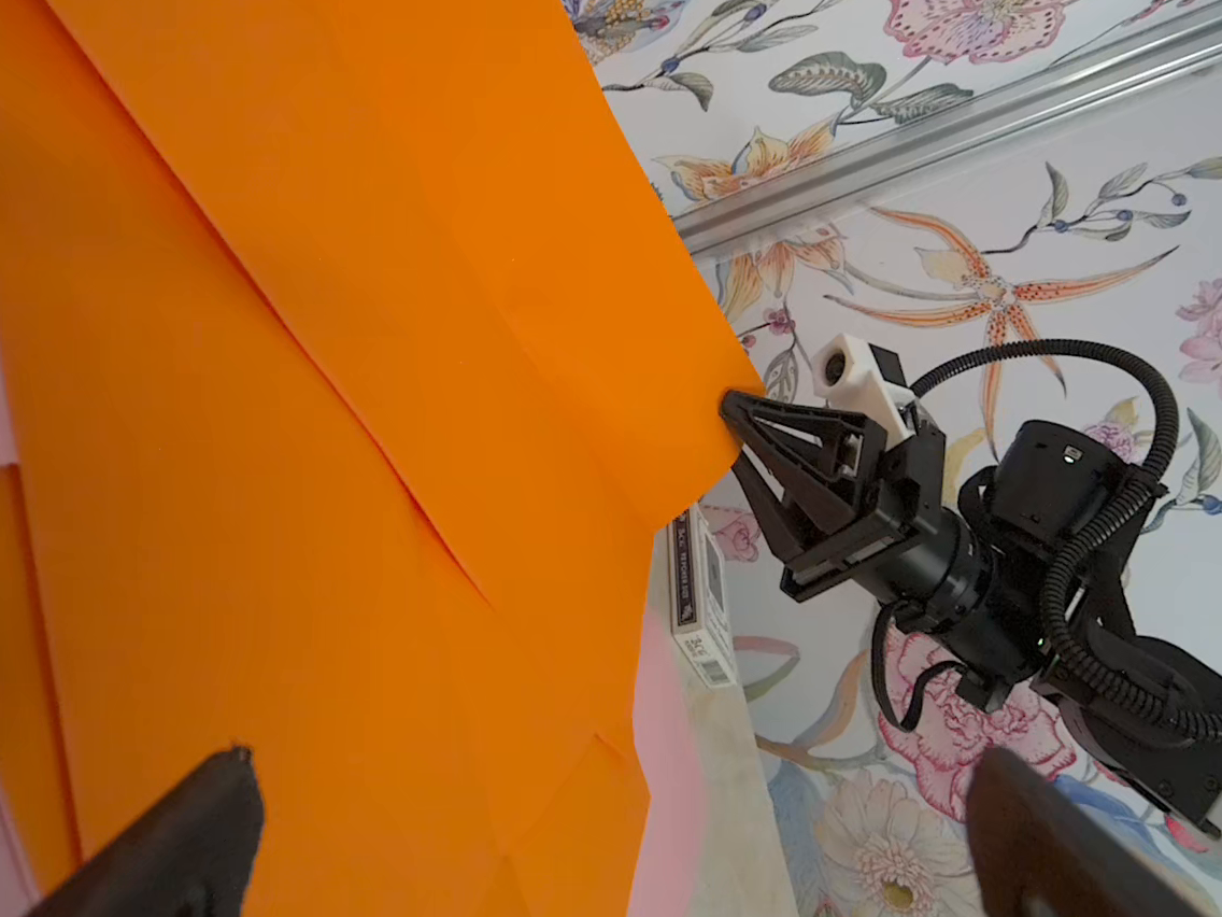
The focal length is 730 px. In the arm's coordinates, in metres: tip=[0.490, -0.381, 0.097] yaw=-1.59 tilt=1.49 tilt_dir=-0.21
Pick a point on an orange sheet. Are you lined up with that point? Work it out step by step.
Orange sheet: pixel (269, 607)
Where the gripper would land if lowered straight down: (171, 885)
Gap right in the image ≈ -0.005 m (as if seen from straight overhead; perspective puts the point's pixel right of the landing spot)
Gap up in the image ≈ 0.045 m
Image right, in the arm's axes = (cos(yaw), sin(yaw)) = (cos(-1.59), sin(-1.59)) = (-0.019, -1.000)
Image up, in the arm's axes = (-sin(yaw), cos(yaw)) = (1.000, -0.019)
Move = gap right * image right + gap up * image up = -0.005 * (-0.019, -1.000) + 0.045 * (1.000, -0.019) = (0.045, 0.004) m
Target = tip + move = (0.490, -0.381) + (0.045, 0.004) = (0.535, -0.377) m
Distance to move = sqrt(0.045^2 + 0.004^2) = 0.045 m
Lined up (within 0.02 m)? 0.045 >= 0.02, so no
